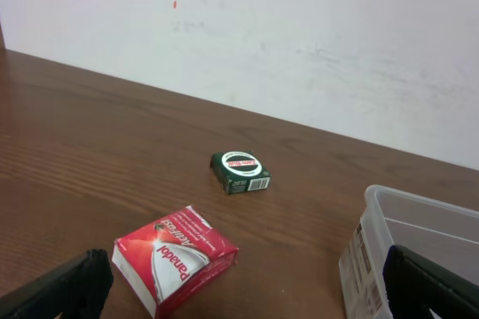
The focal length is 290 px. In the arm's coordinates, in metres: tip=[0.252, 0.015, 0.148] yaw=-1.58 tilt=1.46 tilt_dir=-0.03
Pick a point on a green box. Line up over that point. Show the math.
Green box: at (240, 173)
Going straight down, the gripper lands: below the image
Gap right in the image ≈ 0.033 m
Gap up in the image ≈ 0.245 m
Image right, in the arm's axes = (cos(yaw), sin(yaw)) = (cos(-1.58), sin(-1.58)) = (-0.009, -1.000)
Image up, in the arm's axes = (-sin(yaw), cos(yaw)) = (1.000, -0.009)
Move = gap right × image right + gap up × image up = 0.033 × (-0.009, -1.000) + 0.245 × (1.000, -0.009) = (0.245, -0.035) m
Goal = tip + move = (0.252, 0.015) + (0.245, -0.035) = (0.497, -0.020) m
Length of the move = √(0.245² + (-0.035)²) = 0.247 m
Lined up before moving (within 0.02 m)? 0.247 ≥ 0.02, so no
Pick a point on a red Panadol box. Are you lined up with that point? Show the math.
Red Panadol box: at (175, 260)
Going straight down, the gripper lands: below the image
Gap right in the image ≈ -0.023 m
Gap up in the image ≈ 0.092 m
Image right, in the arm's axes = (cos(yaw), sin(yaw)) = (cos(-1.58), sin(-1.58)) = (-0.009, -1.000)
Image up, in the arm's axes = (-sin(yaw), cos(yaw)) = (1.000, -0.009)
Move = gap right × image right + gap up × image up = -0.023 × (-0.009, -1.000) + 0.092 × (1.000, -0.009) = (0.092, 0.022) m
Goal = tip + move = (0.252, 0.015) + (0.092, 0.022) = (0.344, 0.037) m
Length of the move = √(0.092² + 0.022²) = 0.095 m
Lined up (within 0.02 m)? 0.095 ≥ 0.02, so no
